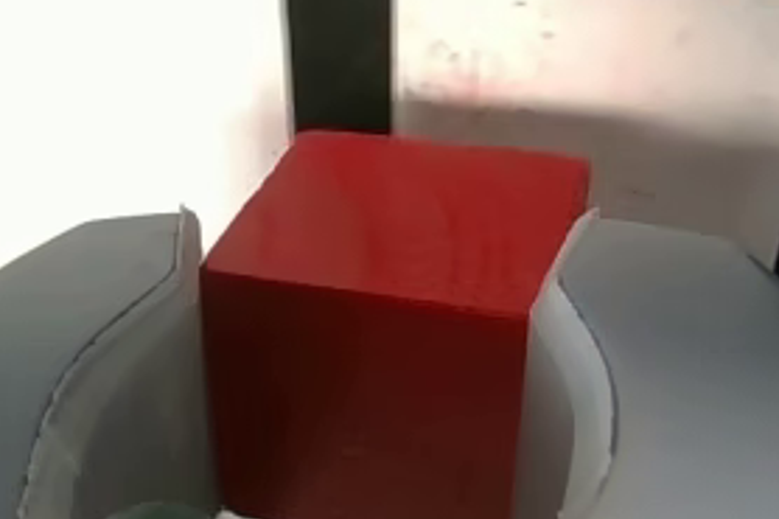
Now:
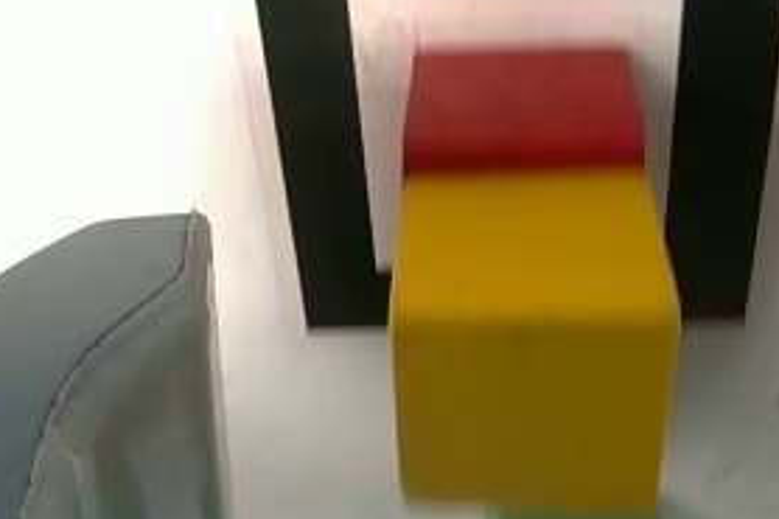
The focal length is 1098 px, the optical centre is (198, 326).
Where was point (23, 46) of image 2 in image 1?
[11, 13]
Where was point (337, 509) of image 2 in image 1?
out of view
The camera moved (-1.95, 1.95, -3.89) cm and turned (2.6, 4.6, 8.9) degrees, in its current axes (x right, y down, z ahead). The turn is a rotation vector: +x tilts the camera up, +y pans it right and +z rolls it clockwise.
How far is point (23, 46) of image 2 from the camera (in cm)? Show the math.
In image 1: (11, 13)
Lens distortion: small
Corrected for the turn = (11, 13) rotated by (-2.6, -4.6, -8.9) degrees = (-121, 100)
Shift in x = -121 − 23 = -144 px
Pixels from centre = -121 − 198 = -319 px
Depth = (focal length × move right − pixels from centre × move ahead) / shift = (1098 × (-1.95) − (-319) × (-3.89)) / (-144) = (-2141.1 − 1240.91) / (-144) = -3382.01 / (-144) = 23.5 cm
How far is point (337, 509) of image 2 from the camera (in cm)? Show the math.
In image 1: out of view, so can't triangulate
Depth ≈ 30.3 cm
